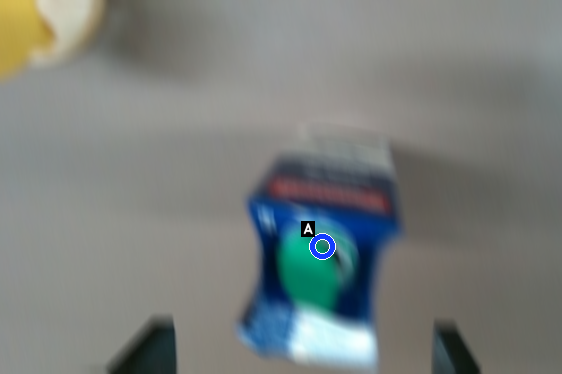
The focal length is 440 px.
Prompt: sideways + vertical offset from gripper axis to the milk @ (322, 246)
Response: Go 0.6 centimeters right and 3.3 centimeters up.

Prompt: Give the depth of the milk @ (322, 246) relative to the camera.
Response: It's 18.9 centimeters away.

